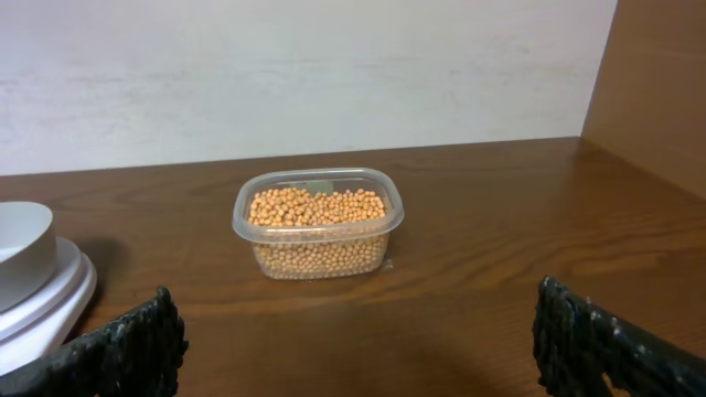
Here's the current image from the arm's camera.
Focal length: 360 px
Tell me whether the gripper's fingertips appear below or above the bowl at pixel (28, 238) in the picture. below
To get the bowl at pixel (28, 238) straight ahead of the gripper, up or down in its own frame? down
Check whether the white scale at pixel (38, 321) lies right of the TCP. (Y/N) N
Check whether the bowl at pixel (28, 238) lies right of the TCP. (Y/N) N
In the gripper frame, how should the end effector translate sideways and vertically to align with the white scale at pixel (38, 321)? left: 24.5 centimeters; down: 13.4 centimeters
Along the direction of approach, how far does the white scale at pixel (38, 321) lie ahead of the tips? about 13.9 centimeters
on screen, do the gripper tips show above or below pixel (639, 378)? above
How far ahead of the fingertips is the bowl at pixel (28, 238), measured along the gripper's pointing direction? about 16.3 centimeters
